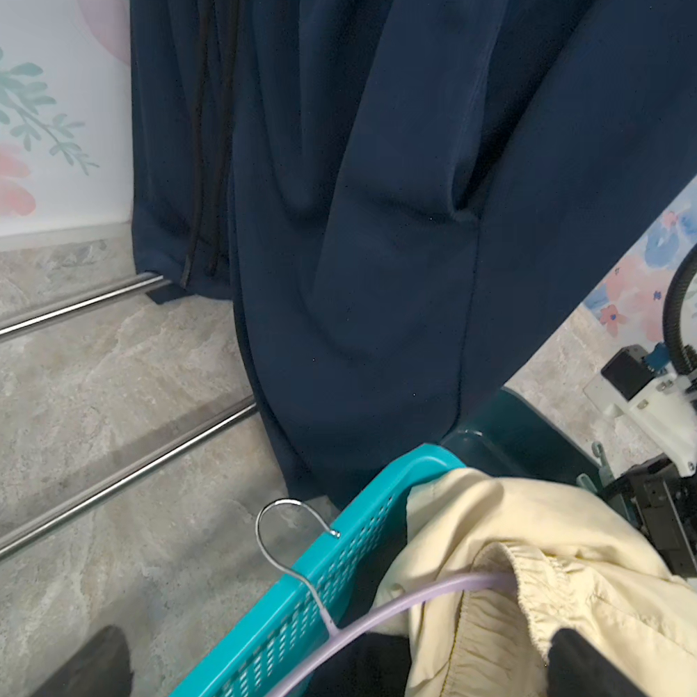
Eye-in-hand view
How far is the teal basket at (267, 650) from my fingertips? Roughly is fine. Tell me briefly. 198 mm.
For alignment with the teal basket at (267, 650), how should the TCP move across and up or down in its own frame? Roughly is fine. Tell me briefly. Shift 45 mm to the left and 159 mm down.
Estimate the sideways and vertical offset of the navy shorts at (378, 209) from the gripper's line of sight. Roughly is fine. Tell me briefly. Adjust 15 mm to the right and 55 mm up.
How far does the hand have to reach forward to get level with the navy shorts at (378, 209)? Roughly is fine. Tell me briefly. That'd be 177 mm.
